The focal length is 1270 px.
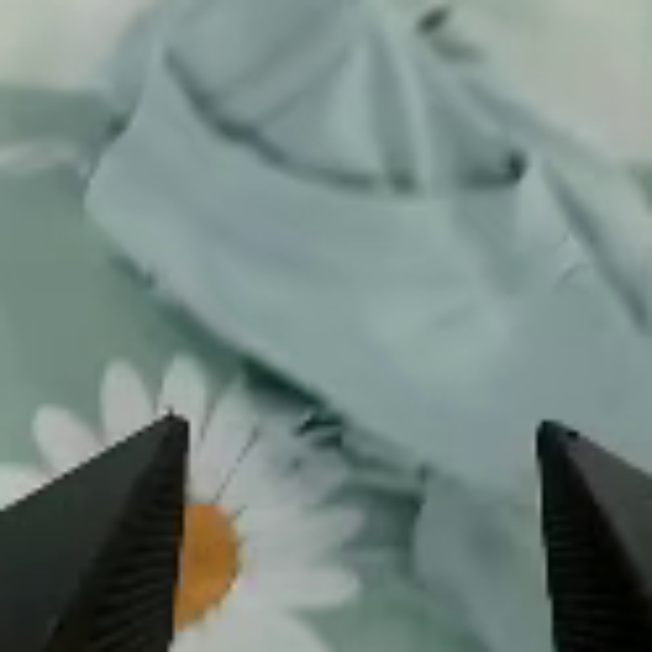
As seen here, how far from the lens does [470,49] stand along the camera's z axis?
38.7cm

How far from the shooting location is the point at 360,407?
0.379 m

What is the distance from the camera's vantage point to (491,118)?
39.3 centimetres

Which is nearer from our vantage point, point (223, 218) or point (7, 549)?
point (7, 549)

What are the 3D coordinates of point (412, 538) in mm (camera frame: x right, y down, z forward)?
(27, 66, 392)

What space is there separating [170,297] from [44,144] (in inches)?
2.10

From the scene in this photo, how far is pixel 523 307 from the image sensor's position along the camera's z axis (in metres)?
0.400

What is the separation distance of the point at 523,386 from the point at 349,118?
10.2 cm

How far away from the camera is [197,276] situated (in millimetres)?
353

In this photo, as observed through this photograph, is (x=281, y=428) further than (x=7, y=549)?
Yes

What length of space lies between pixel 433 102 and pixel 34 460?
0.157 m

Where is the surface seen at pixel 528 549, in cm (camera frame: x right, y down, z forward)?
(6.4, 7.1, 40.2)

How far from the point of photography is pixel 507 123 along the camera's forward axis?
0.395 m

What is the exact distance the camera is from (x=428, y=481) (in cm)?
39.4

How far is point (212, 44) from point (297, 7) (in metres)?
0.029

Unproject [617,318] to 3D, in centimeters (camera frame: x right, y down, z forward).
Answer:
(9.6, -0.3, 41.3)

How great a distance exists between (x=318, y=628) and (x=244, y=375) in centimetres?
8.1

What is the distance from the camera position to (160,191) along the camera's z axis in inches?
13.64

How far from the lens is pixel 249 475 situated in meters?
0.366

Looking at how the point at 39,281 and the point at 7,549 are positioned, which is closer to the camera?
the point at 7,549

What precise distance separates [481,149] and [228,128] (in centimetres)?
8.5
